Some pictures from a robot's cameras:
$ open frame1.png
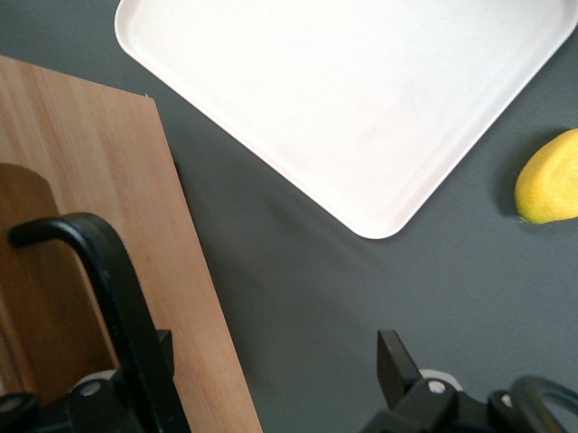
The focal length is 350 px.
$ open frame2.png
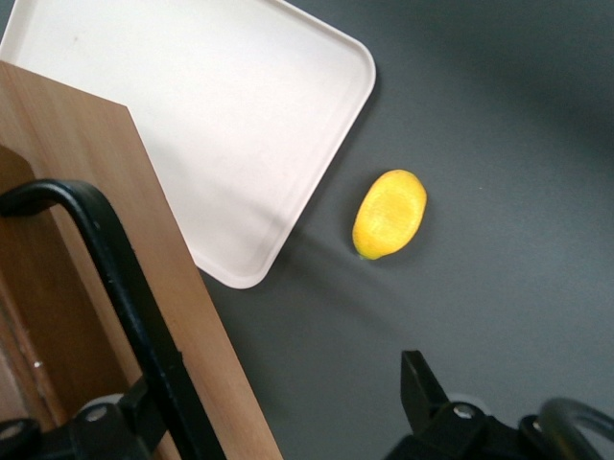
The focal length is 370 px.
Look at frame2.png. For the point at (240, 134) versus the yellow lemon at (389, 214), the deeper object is the point at (240, 134).
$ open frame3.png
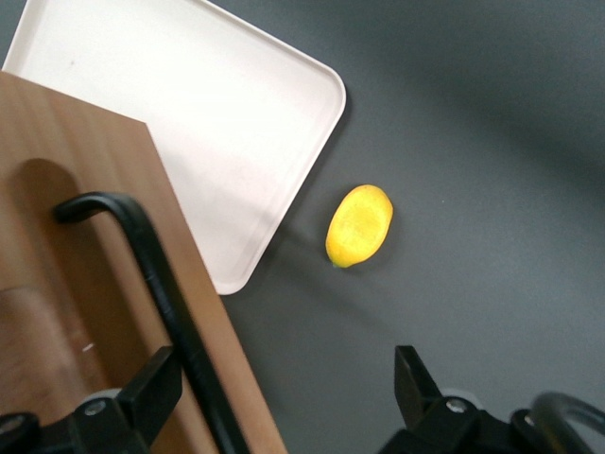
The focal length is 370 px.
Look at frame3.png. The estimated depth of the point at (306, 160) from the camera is three hundred eighty-five millimetres.
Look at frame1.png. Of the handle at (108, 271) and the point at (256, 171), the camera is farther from the point at (256, 171).
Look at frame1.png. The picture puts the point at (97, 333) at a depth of one hundred forty-two millimetres.
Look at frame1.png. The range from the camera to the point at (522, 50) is two hundred ninety-five millimetres.
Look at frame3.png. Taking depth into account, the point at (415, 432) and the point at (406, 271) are three hundred nine millimetres apart.
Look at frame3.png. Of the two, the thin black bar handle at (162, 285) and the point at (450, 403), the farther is the thin black bar handle at (162, 285).
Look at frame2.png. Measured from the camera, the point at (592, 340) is three hundred forty millimetres away.
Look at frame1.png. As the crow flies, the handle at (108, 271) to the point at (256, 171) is two hundred seventy-eight millimetres.
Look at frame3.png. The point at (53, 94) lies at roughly one hundred eighty millimetres from the camera.
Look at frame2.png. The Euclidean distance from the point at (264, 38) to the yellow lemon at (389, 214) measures two hundred eleven millimetres.
